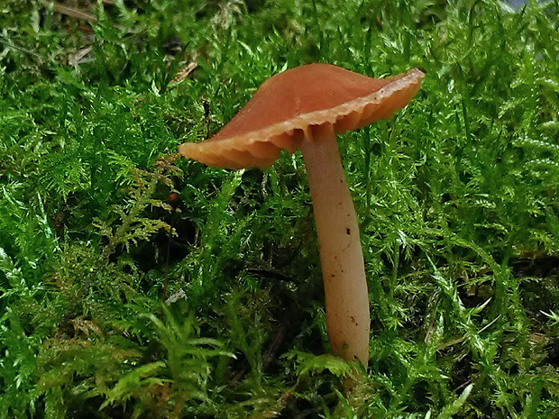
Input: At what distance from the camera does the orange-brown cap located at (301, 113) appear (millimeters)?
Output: 126
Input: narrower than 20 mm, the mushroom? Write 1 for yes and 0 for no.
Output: 0
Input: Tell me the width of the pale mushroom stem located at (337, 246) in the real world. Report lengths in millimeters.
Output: 7
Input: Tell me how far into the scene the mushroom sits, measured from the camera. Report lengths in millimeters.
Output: 139
